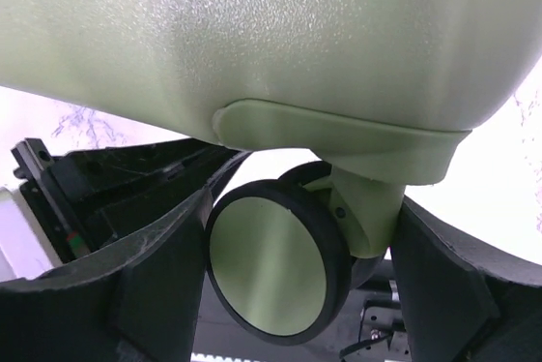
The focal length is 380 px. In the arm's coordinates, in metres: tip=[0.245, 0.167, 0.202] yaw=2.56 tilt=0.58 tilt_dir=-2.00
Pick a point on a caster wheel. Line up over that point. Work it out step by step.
Caster wheel: at (279, 265)
Where the gripper would land: (299, 199)
Offset right in the image ≈ -0.001 m
Offset up in the image ≈ -0.003 m
Image right, in the arm's axes = (cos(yaw), sin(yaw)) = (cos(2.56), sin(2.56)) = (-0.836, 0.549)
Image up, in the arm's axes = (-sin(yaw), cos(yaw)) = (-0.549, -0.836)
Move = offset right * image right + offset up * image up = -0.001 * (-0.836, 0.549) + (-0.003) * (-0.549, -0.836) = (0.002, 0.002) m
New position = tip + move = (0.245, 0.167) + (0.002, 0.002) = (0.247, 0.169) m
Distance to move = sqrt(0.002^2 + 0.002^2) = 0.003 m
Lined up before the move (within 0.02 m)? 0.003 < 0.02, so yes
